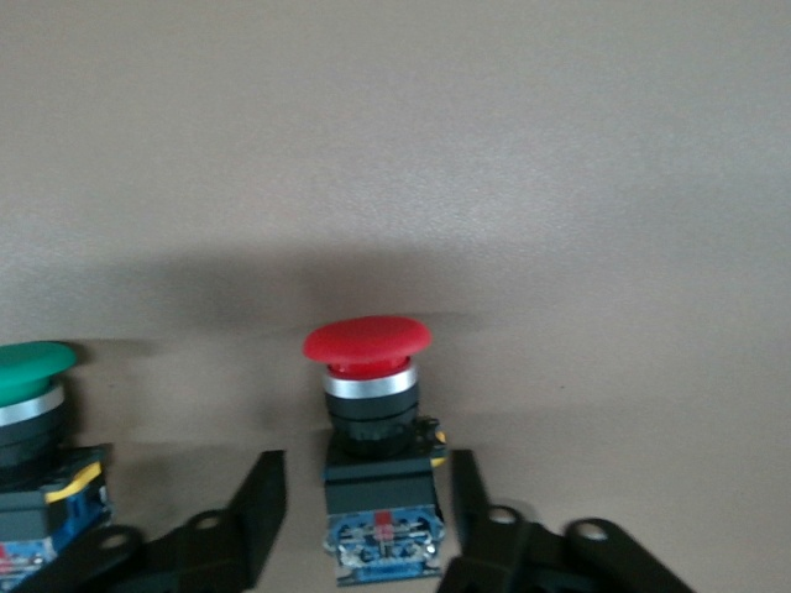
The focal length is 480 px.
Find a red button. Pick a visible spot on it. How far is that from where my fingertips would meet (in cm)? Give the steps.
Where the fingertips would meet: pixel (367, 472), depth ~ 16.4 cm
Red button: pixel (361, 349), depth ~ 13.9 cm
Ahead = object depth - fingertip depth = 13.9 - 16.4 = -2.5 cm
Right of the fingertips ~ 0.0 cm
Down from the fingertips ~ -4.5 cm
Distance = sqrt(ahead**2 + right**2 + down**2) = sqrt((-2.5)**2 + 0.0**2 + (-4.5)**2) = 5.1 cm
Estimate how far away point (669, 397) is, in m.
0.172
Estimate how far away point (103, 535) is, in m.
0.104
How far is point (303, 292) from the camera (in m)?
0.164
